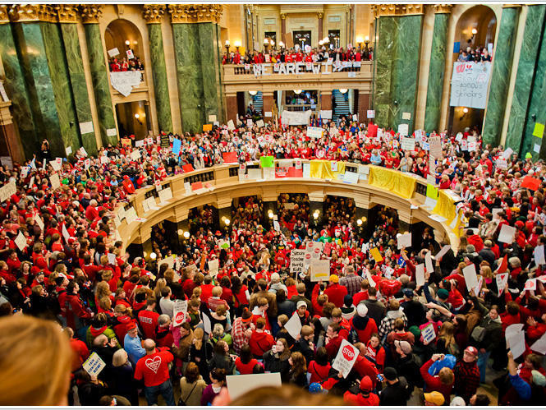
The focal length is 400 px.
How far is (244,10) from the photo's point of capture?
30466mm

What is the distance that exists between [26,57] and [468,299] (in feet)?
60.3

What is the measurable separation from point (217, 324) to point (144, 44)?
64.4 ft

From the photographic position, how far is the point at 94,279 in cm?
872

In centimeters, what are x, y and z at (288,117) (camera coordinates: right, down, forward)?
(88, -493, 2218)

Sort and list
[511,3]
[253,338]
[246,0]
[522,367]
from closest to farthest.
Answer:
[522,367] → [253,338] → [246,0] → [511,3]

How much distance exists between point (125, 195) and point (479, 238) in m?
12.3

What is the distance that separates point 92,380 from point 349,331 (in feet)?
12.6

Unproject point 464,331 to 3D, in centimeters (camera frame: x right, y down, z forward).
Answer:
(303, 200, 624)

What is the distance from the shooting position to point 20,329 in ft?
4.11

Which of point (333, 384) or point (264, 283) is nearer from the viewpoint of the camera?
point (333, 384)

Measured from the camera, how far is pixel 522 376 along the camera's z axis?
493 cm

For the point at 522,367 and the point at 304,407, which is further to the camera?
the point at 522,367

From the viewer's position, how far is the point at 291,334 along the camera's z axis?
20.1 feet

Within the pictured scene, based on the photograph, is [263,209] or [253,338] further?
[263,209]

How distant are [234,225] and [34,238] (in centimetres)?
1115

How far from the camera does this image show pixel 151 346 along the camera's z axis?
215 inches

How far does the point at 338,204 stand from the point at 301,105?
495 inches

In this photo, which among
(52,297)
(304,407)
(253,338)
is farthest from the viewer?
(52,297)

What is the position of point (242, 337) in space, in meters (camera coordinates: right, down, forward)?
(-0.49, 2.12, 6.35)

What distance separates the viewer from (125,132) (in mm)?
25394

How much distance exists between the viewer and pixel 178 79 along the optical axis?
74.1 ft

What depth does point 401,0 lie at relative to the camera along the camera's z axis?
7.39 m
